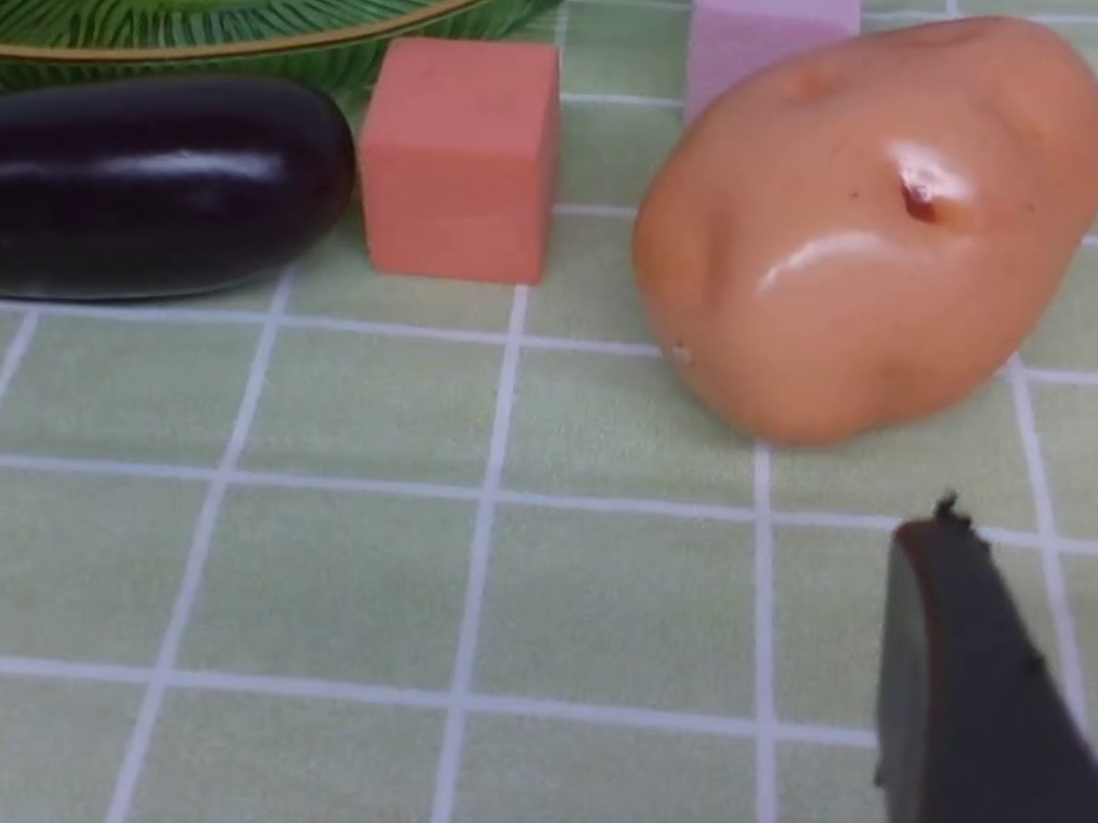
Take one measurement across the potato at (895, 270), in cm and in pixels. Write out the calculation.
Real size ≈ 6.3 cm
Opposite edges: (822, 49), (942, 409)
Apparent size = √((942 - 822)² + (409 - 49)²) = 379 px
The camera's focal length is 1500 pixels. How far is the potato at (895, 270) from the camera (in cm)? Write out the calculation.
Distance = focal length × real size / apparent size = 1500 × 6.3 / 379 = 24.9 cm
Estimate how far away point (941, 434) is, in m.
0.266
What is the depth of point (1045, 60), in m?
0.252
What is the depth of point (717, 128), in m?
0.246
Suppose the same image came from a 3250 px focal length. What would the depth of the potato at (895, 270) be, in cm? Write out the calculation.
Distance = focal length × real size / apparent size = 3250 × 6.3 / 379 = 54.0 cm
